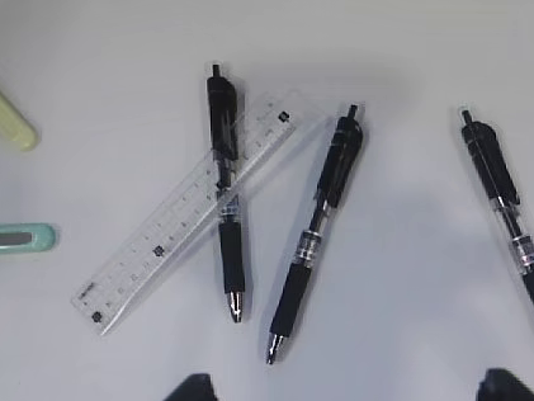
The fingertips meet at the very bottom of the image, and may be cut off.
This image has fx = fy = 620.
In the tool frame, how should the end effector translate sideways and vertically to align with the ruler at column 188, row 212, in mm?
80 mm to the left, then 45 mm down
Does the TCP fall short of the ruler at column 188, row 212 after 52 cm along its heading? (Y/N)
N
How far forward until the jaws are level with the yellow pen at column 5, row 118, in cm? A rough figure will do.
27 cm
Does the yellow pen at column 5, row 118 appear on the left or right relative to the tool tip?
Left
